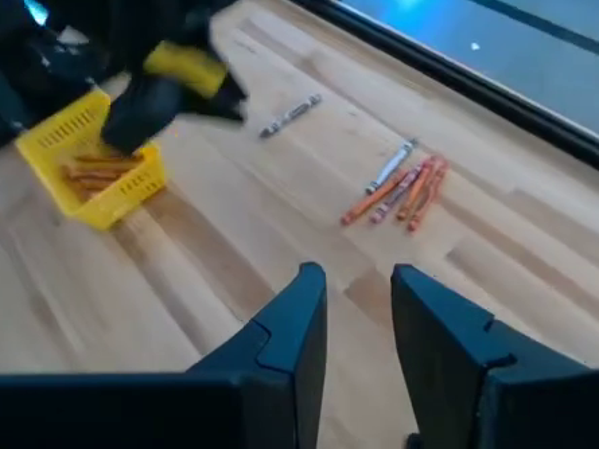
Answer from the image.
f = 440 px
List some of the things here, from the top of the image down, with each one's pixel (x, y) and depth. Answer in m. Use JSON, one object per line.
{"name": "gray crayon", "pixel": [275, 127], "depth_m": 0.531}
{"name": "orange crayon", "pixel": [428, 166], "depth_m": 0.470}
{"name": "orange crayon", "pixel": [361, 207], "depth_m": 0.450}
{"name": "orange crayon", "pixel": [417, 217], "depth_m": 0.437}

